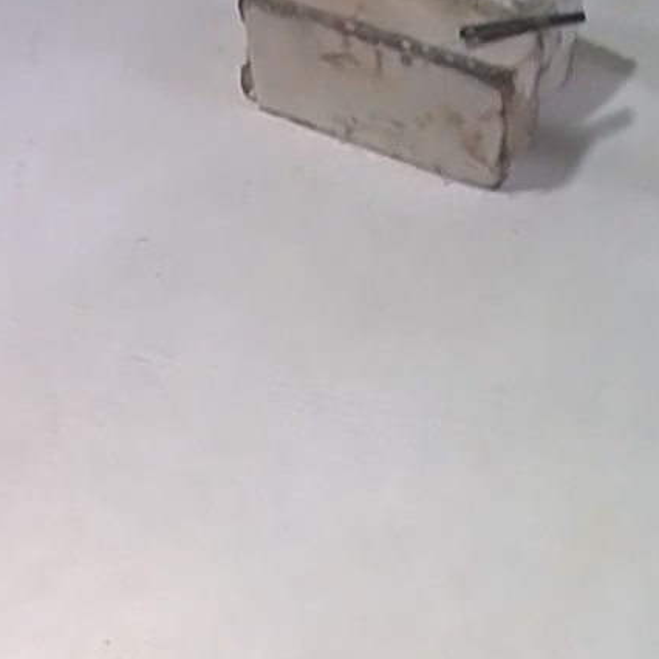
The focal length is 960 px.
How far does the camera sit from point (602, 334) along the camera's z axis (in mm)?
597

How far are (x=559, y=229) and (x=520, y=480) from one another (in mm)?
204

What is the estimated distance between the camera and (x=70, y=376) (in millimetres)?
583

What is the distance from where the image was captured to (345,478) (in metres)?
0.534

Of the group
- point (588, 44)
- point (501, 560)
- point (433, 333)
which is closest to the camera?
point (501, 560)

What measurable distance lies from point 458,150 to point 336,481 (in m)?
0.260

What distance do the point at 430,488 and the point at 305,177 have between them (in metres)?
0.278

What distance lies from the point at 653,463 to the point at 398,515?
5.90 inches

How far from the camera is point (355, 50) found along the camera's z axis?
66.3 centimetres

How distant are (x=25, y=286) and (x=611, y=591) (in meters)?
0.416

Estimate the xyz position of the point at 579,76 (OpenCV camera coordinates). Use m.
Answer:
(0.198, -0.200, 0.747)

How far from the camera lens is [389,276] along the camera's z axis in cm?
64.3

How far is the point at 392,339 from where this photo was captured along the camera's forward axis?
0.605 meters

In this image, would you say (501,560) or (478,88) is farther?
(478,88)

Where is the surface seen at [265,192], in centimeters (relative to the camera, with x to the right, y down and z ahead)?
(-4.8, -10.3, 72.2)

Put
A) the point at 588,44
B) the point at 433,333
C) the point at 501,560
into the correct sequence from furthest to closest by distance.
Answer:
the point at 588,44
the point at 433,333
the point at 501,560

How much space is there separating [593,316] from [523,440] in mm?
112

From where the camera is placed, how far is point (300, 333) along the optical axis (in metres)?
0.606

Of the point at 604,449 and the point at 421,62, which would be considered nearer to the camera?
the point at 604,449

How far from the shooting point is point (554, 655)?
0.468m

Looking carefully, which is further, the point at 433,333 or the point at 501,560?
the point at 433,333

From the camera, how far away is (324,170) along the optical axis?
0.714 m

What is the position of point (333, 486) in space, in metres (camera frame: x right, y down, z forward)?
(0.002, 0.087, 0.531)
